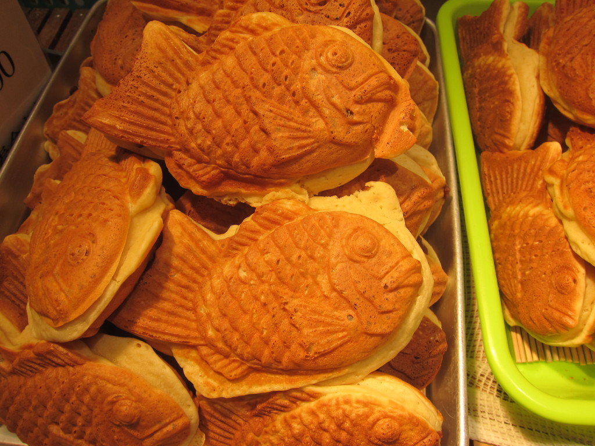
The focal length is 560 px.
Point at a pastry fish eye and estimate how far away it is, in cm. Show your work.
Pixel: (335, 55)
Edges: (318, 50), (352, 61)
Apparent size = sqrt((352 - 318)^2 + (61 - 50)^2) = 36 px
Actual size ≈ 1.6 cm
Depth = focal length * actual size / apparent size = 560 * 1.6 / 36 = 24.9 cm
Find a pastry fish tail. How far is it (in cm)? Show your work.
Pixel: (148, 92)
Edges: (123, 140), (176, 36)
Apparent size = sqrt((176 - 123)^2 + (140 - 36)^2) = 117 px
Actual size ≈ 5.3 cm
Depth = focal length * actual size / apparent size = 560 * 5.3 / 117 = 25.4 cm
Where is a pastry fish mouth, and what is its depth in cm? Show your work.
Pixel: (376, 89)
Edges: (353, 96), (396, 83)
Apparent size = sqrt((396 - 353)^2 + (96 - 83)^2) = 45 px
Actual size ≈ 1.9 cm
Depth = focal length * actual size / apparent size = 560 * 1.9 / 45 = 23.6 cm
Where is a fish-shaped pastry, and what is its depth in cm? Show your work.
Pixel: (259, 107)
Edges: (93, 107), (414, 110)
Apparent size = sqrt((414 - 93)^2 + (110 - 107)^2) = 321 px
Actual size ≈ 14.2 cm
Depth = focal length * actual size / apparent size = 560 * 14.2 / 321 = 24.8 cm
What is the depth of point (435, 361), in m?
0.285
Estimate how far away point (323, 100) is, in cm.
24.0
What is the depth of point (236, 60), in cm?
25.0
